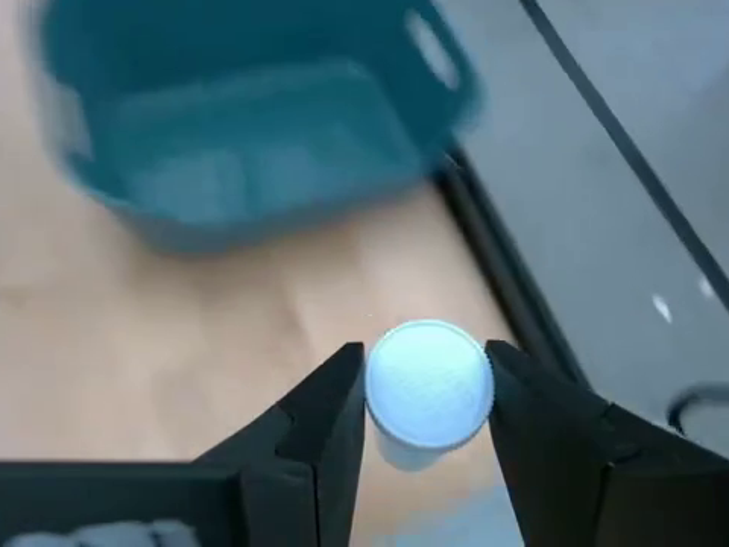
Is the camera more than 20 cm away from the white-capped bottle seen at (429, 385)? True or false? false
Please report the distance between the lens and the spot at (160, 78). Give it in cm. 30.0 cm
Depth to the spot at (527, 157), please. Give it in cm. 143.0 cm
